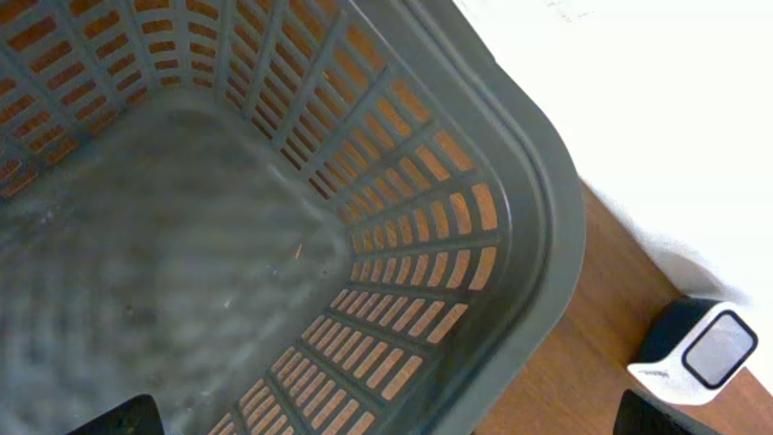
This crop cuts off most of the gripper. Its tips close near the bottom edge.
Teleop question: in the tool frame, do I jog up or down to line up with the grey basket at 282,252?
down
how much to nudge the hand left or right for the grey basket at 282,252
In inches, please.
left by 4.0 in
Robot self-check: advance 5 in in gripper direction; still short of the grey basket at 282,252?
yes
